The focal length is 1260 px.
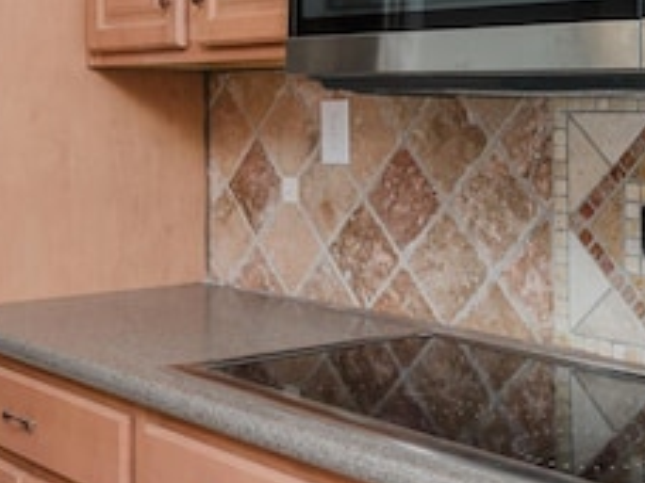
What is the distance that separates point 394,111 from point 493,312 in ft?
1.34

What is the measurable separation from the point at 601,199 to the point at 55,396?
888mm

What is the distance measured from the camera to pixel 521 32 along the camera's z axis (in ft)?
5.01

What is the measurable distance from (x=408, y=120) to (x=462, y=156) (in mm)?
146

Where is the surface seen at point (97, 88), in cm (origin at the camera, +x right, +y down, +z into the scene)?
(-44, -30, 248)

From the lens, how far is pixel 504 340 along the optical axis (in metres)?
2.03

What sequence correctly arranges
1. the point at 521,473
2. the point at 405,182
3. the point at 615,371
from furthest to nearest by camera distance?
1. the point at 405,182
2. the point at 615,371
3. the point at 521,473

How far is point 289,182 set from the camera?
246cm

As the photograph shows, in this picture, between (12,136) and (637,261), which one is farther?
(12,136)

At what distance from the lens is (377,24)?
172 cm

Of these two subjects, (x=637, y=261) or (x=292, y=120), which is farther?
(x=292, y=120)

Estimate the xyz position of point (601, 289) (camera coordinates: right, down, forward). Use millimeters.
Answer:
(418, 73, 1909)

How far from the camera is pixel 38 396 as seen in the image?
1983mm

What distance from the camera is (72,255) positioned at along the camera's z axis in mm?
2455

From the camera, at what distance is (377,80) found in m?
1.85

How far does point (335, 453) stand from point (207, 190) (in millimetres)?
1342

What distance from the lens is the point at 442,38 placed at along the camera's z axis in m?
1.64

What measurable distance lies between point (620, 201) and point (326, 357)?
494mm

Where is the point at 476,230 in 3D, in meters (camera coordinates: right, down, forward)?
(0.25, -0.02, 2.08)

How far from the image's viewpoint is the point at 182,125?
2627 mm

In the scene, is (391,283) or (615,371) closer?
(615,371)

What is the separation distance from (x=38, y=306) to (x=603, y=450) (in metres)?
1.27

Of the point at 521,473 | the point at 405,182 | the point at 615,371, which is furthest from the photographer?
the point at 405,182
